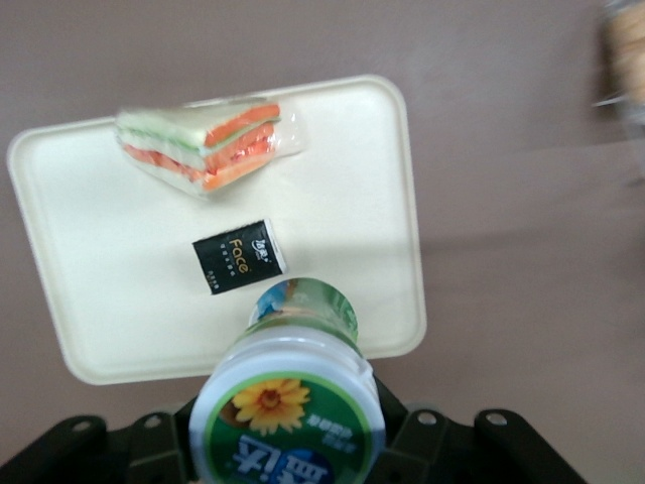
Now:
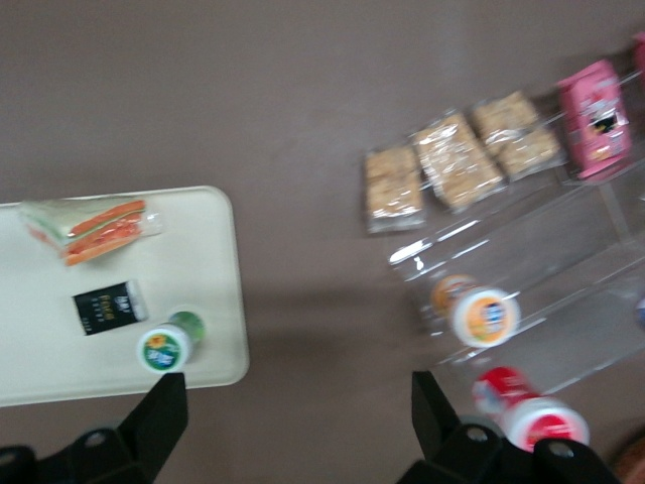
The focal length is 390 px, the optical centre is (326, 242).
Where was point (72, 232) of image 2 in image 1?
[206, 141]
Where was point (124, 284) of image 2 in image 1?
[260, 224]
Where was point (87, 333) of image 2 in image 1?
[213, 291]
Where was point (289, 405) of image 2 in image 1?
[477, 378]
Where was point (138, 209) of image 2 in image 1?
[274, 116]
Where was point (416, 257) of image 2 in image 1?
out of view
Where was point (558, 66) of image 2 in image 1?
out of view
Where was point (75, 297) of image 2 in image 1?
[194, 245]
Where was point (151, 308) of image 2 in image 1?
[290, 258]
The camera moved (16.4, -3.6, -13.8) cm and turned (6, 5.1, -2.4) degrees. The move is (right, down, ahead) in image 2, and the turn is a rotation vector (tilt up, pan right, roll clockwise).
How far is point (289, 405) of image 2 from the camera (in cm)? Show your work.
Same point in image 1: (477, 378)
Lens distortion: small
Without the rotation = (477, 378) rotated by (-6, -5.1, 2.4) degrees = (437, 427)
Shift in x = 437 − 289 = 148 px
Pixels from centre = 437 − 326 = 111 px
Depth = (focal length × move right − pixels from centre × move ahead) ÷ shift = (390 × 16.4 − 111 × (-13.8)) ÷ 148 = (6396 − (-1531.8)) ÷ 148 = 7927.8 ÷ 148 = 53.6 cm
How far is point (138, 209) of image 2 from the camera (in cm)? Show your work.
Same point in image 1: (274, 116)
Lens distortion: small
Without the rotation = (274, 116) rotated by (-6, -5.1, 2.4) degrees = (245, 156)
Shift in x = 245 − 138 = 107 px
Pixels from centre = 245 − 326 = -81 px
Depth = (focal length × move right − pixels from centre × move ahead) ÷ shift = (390 × 16.4 − (-81) × (-13.8)) ÷ 107 = (6396 − 1117.8) ÷ 107 = 5278.2 ÷ 107 = 49.3 cm
